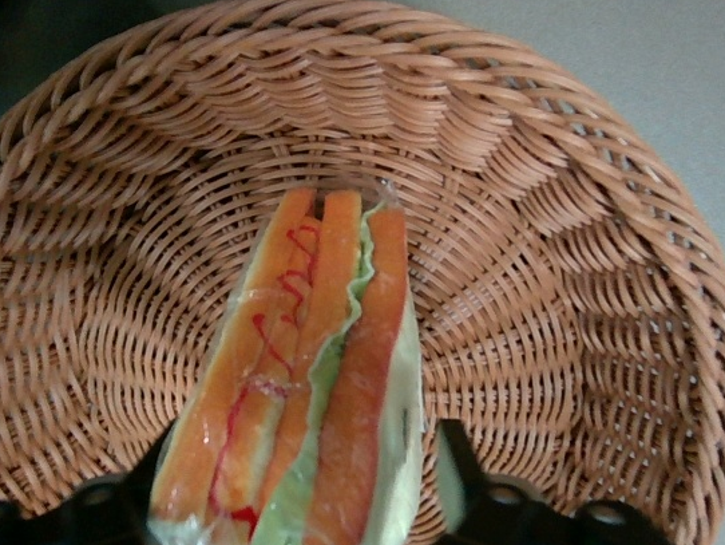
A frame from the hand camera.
**Question:** Estimate, in the real 3D scene, the distance from point (674,276) to point (446,484).
**Answer:** About 3.6 in, straight-line.

**Question:** Compare point (197,449) with point (674,276): which one is closer to the camera?
**Answer:** Point (197,449) is nearer.

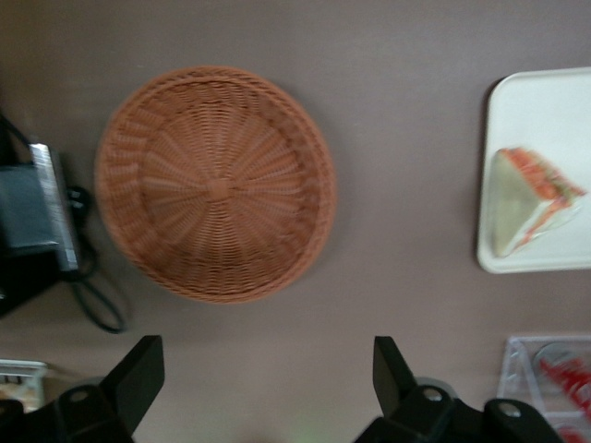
**Question:** Estimate, in the real 3D scene, the distance from point (269,415) to point (493,175).
**Answer:** About 20.0 in, straight-line.

**Question:** Compare point (466,423) with point (493,175): which one is closer to the camera?
**Answer:** Point (466,423) is nearer.

